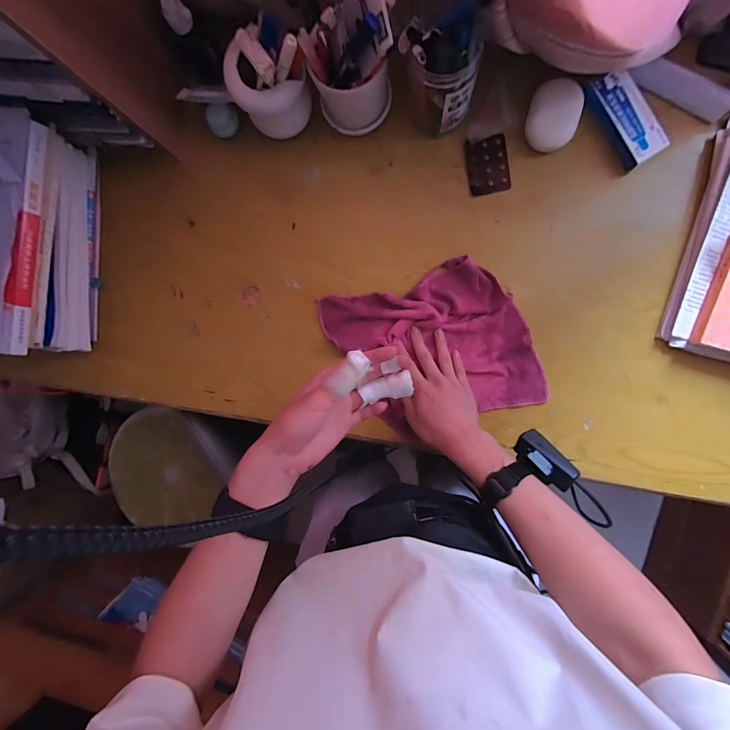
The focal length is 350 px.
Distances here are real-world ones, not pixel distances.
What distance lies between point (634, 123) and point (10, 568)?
1522 mm

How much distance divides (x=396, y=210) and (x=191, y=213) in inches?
12.72

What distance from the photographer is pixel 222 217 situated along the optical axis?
546 millimetres

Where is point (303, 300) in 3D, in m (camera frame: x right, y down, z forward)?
(-0.095, -0.099, 0.538)

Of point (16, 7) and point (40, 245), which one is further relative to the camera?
point (40, 245)

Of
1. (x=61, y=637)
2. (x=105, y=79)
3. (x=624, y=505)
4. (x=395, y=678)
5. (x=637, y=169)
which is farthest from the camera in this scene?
(x=624, y=505)

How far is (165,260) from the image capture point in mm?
551

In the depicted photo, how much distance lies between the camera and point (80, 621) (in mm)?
919

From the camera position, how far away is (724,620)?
93.1cm

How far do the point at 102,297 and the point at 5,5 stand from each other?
0.354 meters

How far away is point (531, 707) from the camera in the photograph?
0.756ft

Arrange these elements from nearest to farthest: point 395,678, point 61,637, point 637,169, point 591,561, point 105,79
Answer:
point 395,678, point 591,561, point 105,79, point 637,169, point 61,637

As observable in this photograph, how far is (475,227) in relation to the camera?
504mm

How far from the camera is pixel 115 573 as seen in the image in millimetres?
982

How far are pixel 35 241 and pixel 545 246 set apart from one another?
69.8 cm

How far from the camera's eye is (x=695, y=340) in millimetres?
455

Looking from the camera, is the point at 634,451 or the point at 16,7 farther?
the point at 634,451

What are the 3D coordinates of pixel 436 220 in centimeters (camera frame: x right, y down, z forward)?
(10.5, -21.3, 51.3)

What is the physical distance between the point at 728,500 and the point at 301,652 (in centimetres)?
59.4

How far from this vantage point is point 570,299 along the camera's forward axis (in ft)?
1.650

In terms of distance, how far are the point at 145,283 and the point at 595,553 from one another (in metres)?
0.679

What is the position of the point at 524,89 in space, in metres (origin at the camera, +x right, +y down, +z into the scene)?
(0.210, -0.364, 0.460)

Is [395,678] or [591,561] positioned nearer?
[395,678]
